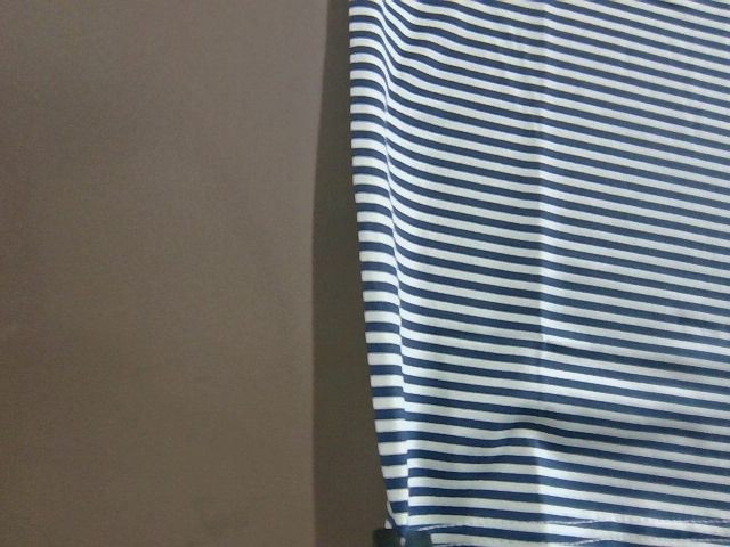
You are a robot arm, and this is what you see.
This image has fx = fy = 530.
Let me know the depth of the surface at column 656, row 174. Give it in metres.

Approx. 0.215m.

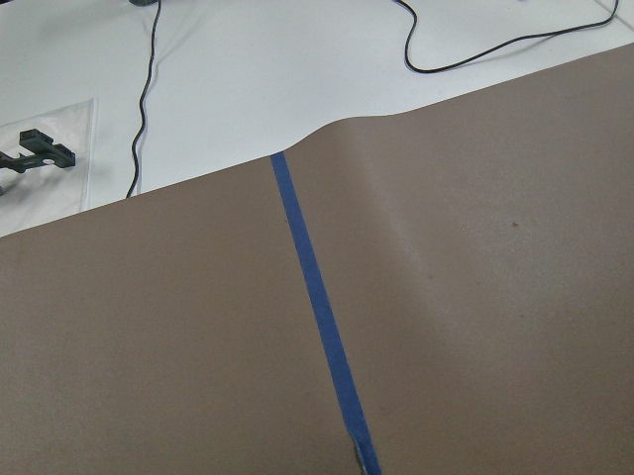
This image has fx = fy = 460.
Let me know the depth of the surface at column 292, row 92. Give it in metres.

Approx. 0.542m.

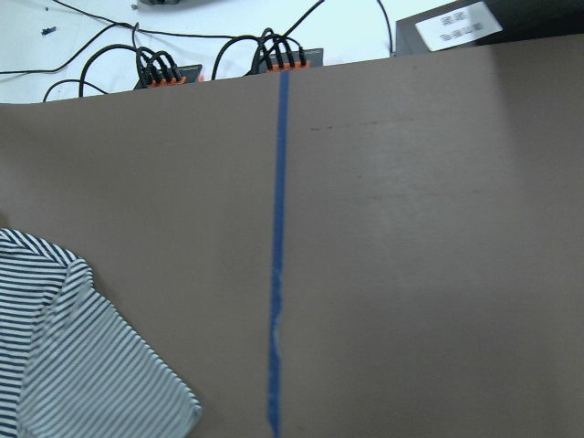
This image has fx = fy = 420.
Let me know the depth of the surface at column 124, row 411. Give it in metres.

Approx. 0.351m.

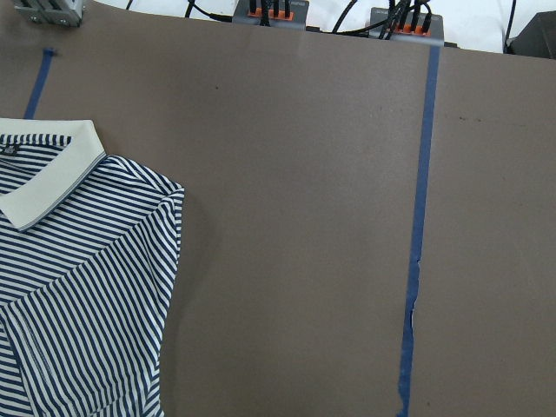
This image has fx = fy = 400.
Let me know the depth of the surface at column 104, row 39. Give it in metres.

Approx. 0.430m.

